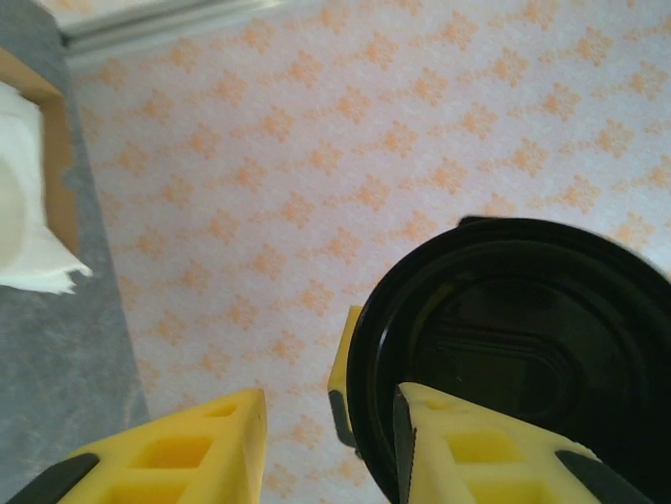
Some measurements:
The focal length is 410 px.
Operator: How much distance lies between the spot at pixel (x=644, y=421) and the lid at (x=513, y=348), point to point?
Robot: 1.3 in.
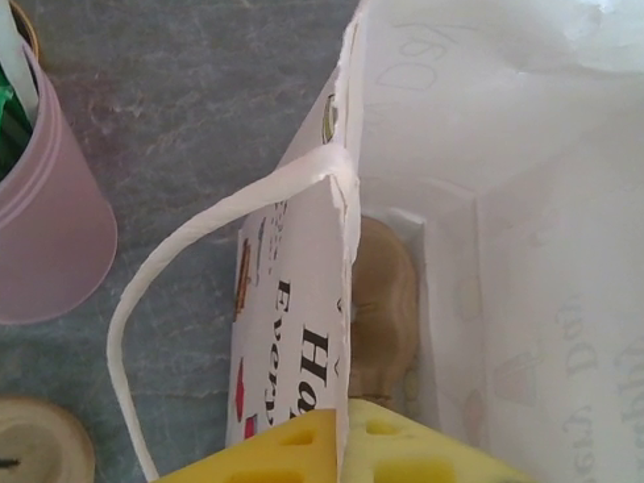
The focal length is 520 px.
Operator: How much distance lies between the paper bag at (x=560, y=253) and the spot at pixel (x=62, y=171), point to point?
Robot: 8.3 in.
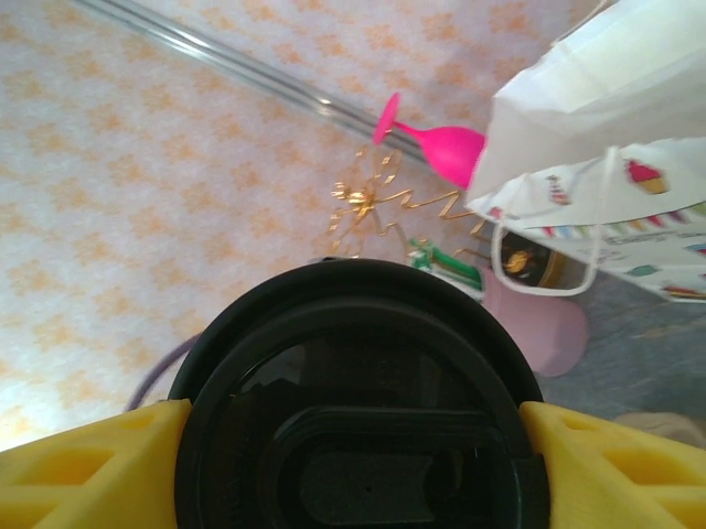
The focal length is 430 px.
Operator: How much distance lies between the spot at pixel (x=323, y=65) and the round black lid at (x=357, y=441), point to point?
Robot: 30.2 in.
